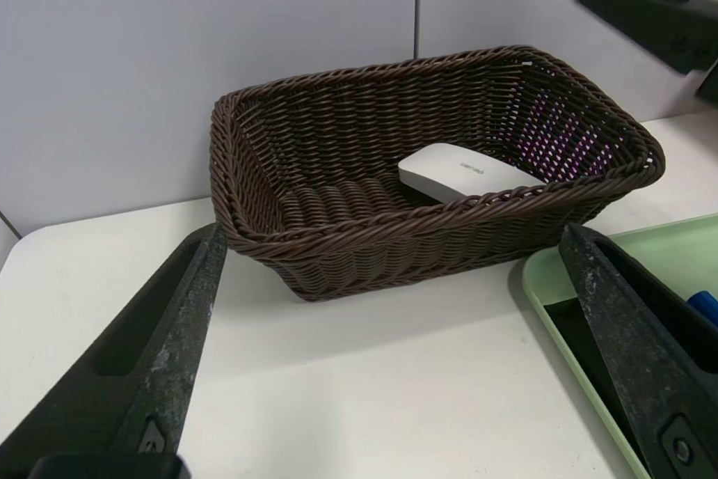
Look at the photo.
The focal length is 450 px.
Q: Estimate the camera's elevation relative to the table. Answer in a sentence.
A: The camera is at 0.278 metres.
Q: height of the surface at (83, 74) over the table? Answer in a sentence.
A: It's 0.139 metres up.
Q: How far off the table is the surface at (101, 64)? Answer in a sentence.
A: It's 0.145 metres up.
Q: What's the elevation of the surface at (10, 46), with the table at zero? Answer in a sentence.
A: It's 0.167 metres up.
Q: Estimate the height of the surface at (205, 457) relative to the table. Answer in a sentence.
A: It's 0.000 metres up.
